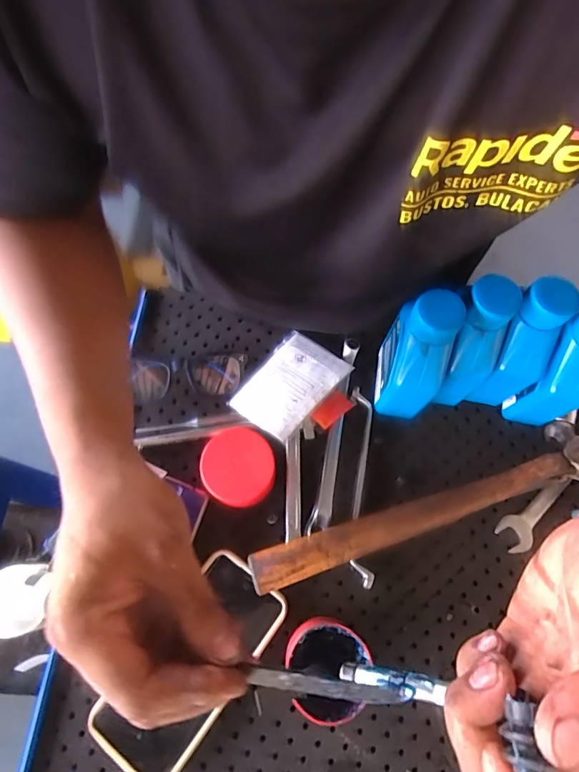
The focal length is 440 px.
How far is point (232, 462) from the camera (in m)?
0.385
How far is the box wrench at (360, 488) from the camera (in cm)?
42.5
